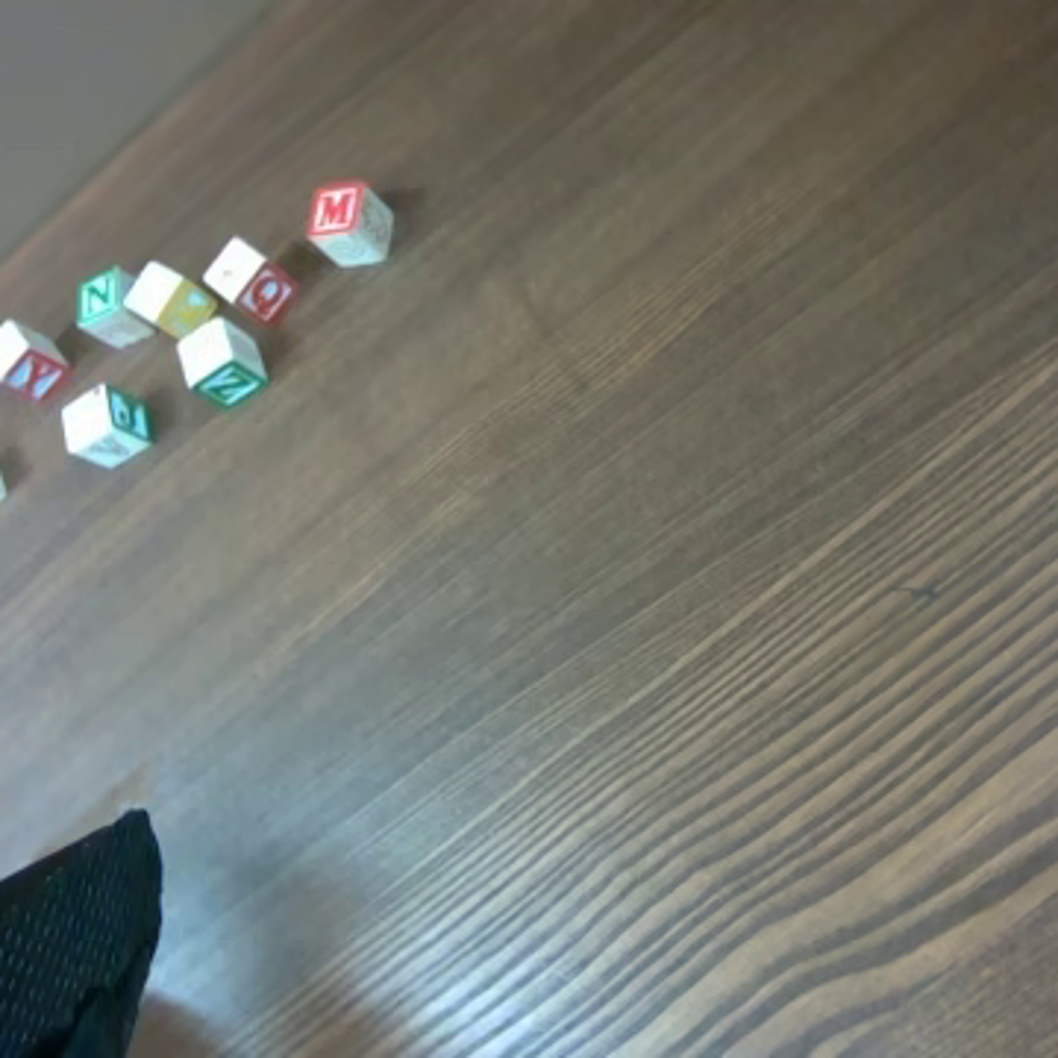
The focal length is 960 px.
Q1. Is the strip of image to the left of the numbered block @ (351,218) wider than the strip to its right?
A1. no

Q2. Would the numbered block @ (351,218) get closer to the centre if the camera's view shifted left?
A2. yes

